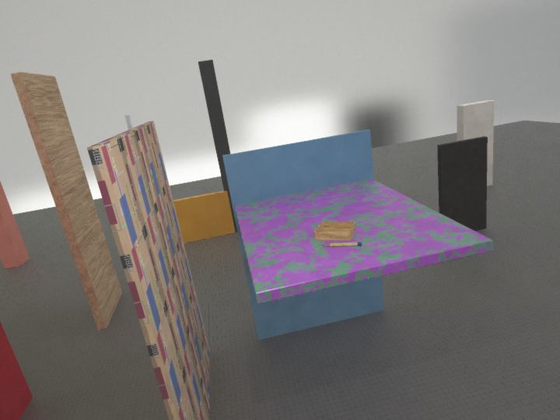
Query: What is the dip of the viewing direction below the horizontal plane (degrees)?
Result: 18
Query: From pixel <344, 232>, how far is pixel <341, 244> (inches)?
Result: 4.0
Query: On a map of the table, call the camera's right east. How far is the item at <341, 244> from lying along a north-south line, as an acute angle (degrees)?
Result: 73
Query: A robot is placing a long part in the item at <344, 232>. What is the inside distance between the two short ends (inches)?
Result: 4.0
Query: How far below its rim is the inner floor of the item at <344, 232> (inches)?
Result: 0.9
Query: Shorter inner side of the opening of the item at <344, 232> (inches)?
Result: 3.3
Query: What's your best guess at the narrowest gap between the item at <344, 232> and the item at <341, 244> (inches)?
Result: 1.4
